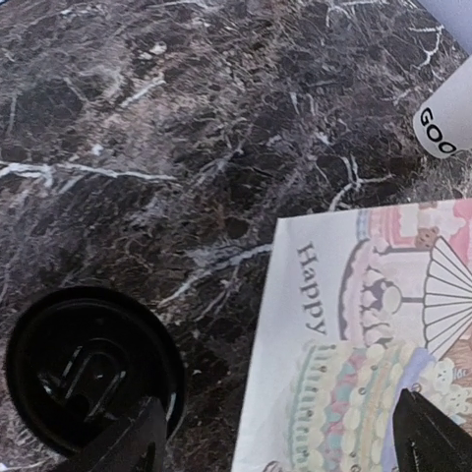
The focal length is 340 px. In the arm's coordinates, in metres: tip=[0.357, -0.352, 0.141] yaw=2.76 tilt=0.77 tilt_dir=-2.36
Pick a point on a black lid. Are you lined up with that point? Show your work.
Black lid: pixel (89, 351)
Spot straight below the gripper: (210, 369)
Error right in the picture: about -0.071 m
Error up in the picture: about 0.013 m
Picture right, in the arm's axes = (cos(yaw), sin(yaw)) = (cos(2.76), sin(2.76)) = (-0.928, 0.372)
Picture up, in the arm's axes = (-sin(yaw), cos(yaw)) = (-0.372, -0.928)
Move = error right * picture right + error up * picture up = -0.071 * (-0.928, 0.372) + 0.013 * (-0.372, -0.928) = (0.061, -0.038) m
Goal = tip + move = (0.357, -0.352) + (0.061, -0.038) = (0.418, -0.390) m
Length of the move = sqrt(0.061^2 + (-0.038)^2) = 0.072 m
Lined up (within 0.02 m)? 0.072 >= 0.02, so no
